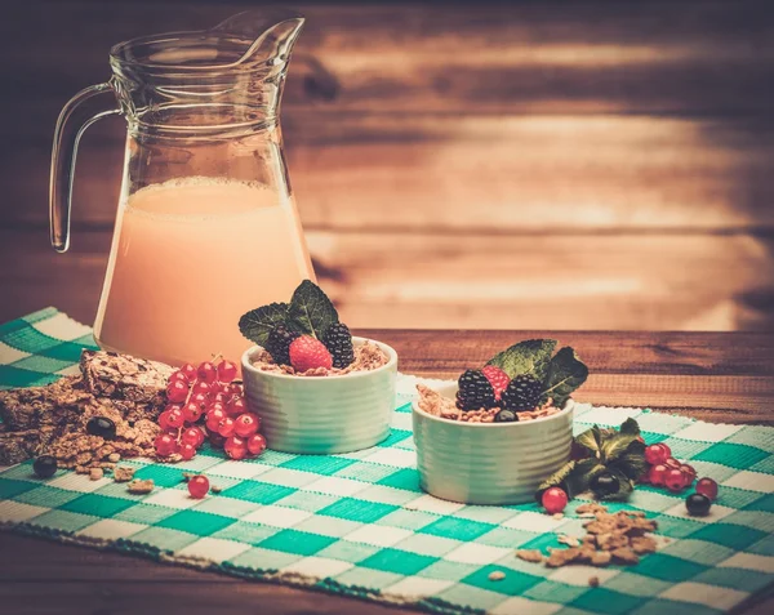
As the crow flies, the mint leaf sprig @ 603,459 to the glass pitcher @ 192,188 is 0.33 meters.
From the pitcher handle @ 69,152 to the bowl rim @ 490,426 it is 0.37 meters.
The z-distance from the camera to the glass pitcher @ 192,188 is 1.35 meters.
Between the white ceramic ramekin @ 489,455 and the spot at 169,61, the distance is 0.36 meters.
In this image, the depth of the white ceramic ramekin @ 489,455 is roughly 1.17 meters.
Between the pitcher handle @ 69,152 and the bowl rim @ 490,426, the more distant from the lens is the pitcher handle.
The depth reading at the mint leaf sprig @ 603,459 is 1.20 meters.
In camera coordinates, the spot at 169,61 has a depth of 1.34 meters.
